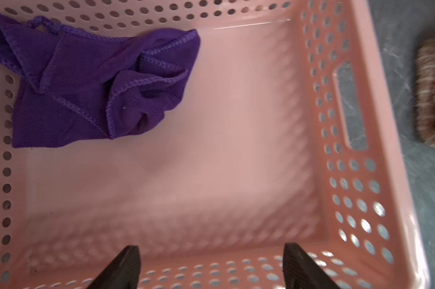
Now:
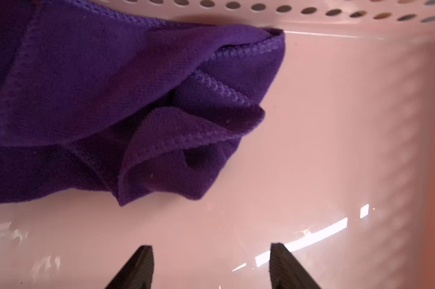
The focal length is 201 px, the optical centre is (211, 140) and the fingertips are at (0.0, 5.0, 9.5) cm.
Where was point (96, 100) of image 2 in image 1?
[93, 70]
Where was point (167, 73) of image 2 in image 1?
[127, 54]
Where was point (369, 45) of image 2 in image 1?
[252, 28]
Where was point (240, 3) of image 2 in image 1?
[165, 18]
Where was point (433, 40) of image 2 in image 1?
[289, 18]
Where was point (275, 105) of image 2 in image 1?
[202, 76]
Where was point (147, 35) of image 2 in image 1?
[119, 45]
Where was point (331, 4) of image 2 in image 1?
[214, 8]
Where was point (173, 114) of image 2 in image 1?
[131, 72]
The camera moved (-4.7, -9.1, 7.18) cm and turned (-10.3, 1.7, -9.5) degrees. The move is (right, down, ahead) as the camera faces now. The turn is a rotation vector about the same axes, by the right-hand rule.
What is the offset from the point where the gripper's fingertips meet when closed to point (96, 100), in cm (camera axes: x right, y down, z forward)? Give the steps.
Same point in image 1: (93, 70)
Lens distortion: small
Without the rotation = (93, 70) rotated by (10.3, -1.7, 9.5) degrees = (91, 3)
Parallax in y = 3 - 100 = -97 px
Pixels from centre = 3 - 140 = -137 px
Depth = (focal length * move down - pixels from centre * move ahead) / parallax = (201 * (-9.1) - (-137) * 7.18) / (-97) = (-1829.1 - (-983.66)) / (-97) = -845.44 / (-97) = 8.7 cm
Right of the camera = (x - centre x) * depth / focal length = (96 - 211) * 8.7 / 201 = -5.0 cm
Down from the camera = (y - centre y) * depth / focal length = (100 - 140) * 8.7 / 201 = -1.7 cm
From the fingertips = (right, down, depth) - fingertips = (-5.0, -1.7, 8.7) - (0.0, 5.0, 9.5) = (-5.0, -6.7, -0.8) cm
Between the fingers? no
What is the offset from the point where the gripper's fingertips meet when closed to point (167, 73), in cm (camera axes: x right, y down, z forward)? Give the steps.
Same point in image 1: (127, 54)
Lens distortion: small
Without the rotation = (127, 54) rotated by (10.3, -1.7, 9.5) degrees = (131, -10)
Parallax in y = -10 - 73 = -83 px
Pixels from centre = -10 - 140 = -150 px
Depth = (focal length * move down - pixels from centre * move ahead) / parallax = (201 * (-9.1) - (-150) * 7.18) / (-83) = (-1829.1 - (-1077)) / (-83) = -752.1 / (-83) = 9.1 cm
Right of the camera ~ -2.0 cm
Down from the camera ~ -2.8 cm
From the fingertips = (right, down, depth) - fingertips = (-2.0, -2.8, 9.1) - (0.0, 5.0, 9.5) = (-2.0, -7.8, -0.4) cm
Between the fingers? no
